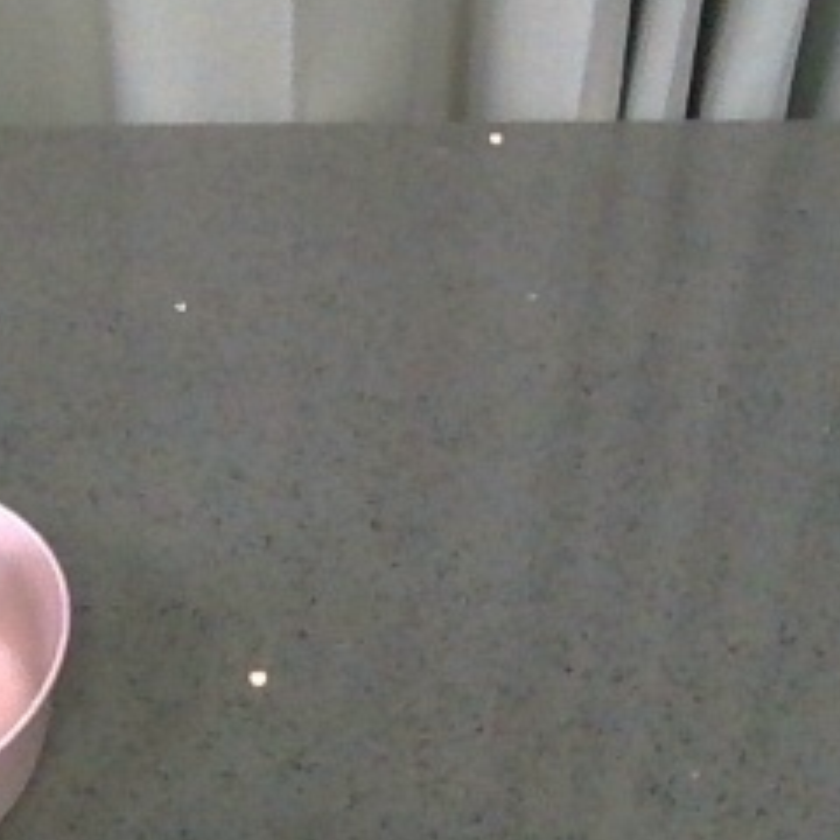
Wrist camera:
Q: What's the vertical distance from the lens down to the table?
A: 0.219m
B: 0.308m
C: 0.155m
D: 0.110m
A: B: 0.308m
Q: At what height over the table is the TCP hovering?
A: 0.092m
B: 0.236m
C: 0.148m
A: B: 0.236m
